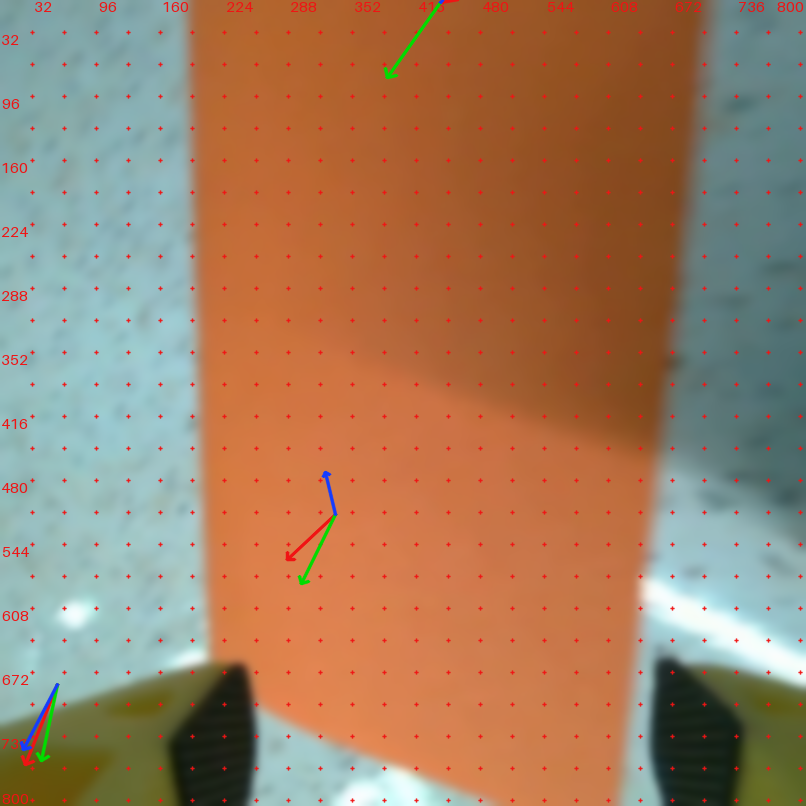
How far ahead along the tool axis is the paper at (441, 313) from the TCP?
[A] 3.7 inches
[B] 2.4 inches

B

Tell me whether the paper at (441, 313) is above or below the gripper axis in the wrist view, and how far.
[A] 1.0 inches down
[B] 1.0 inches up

B

